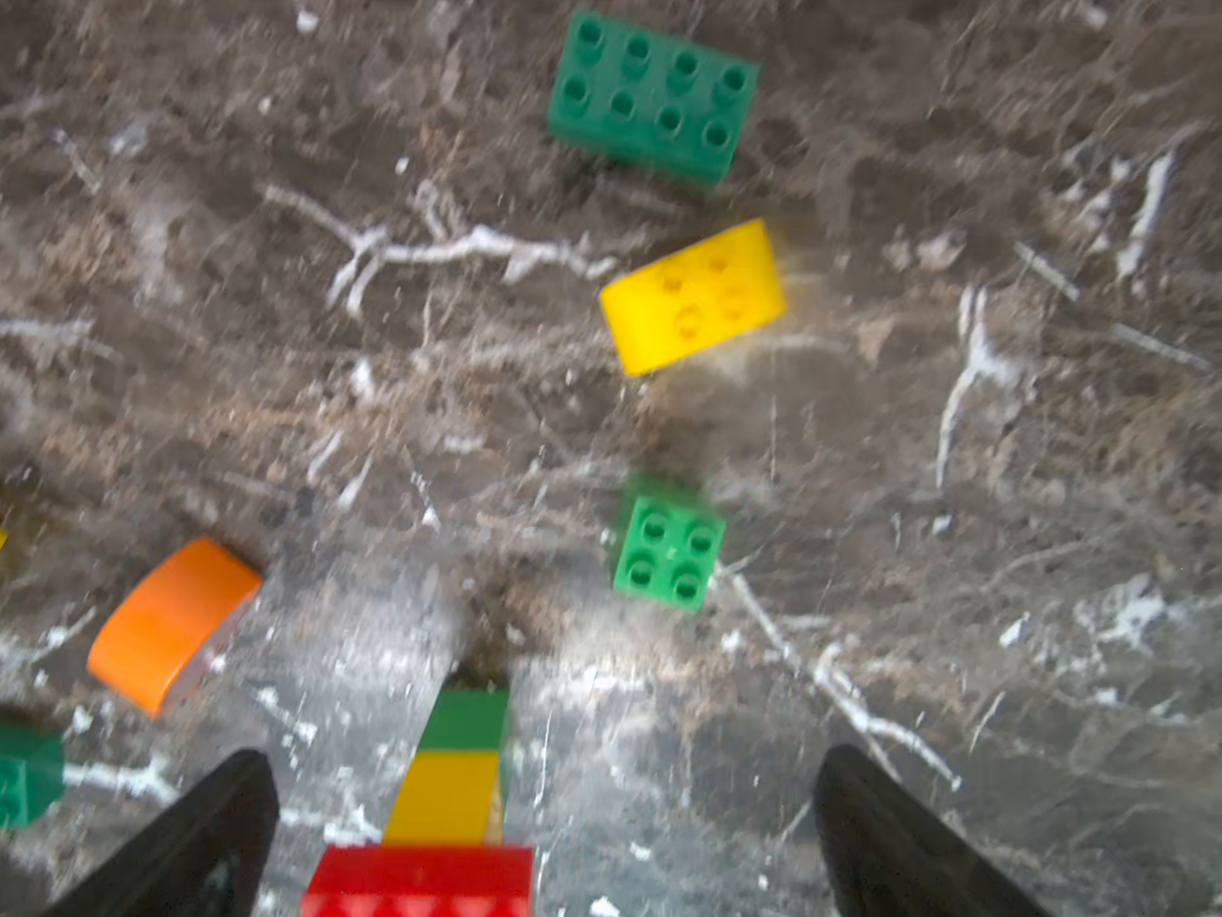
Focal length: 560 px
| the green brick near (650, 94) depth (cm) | 18 |
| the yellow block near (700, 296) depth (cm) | 19 |
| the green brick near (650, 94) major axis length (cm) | 6 |
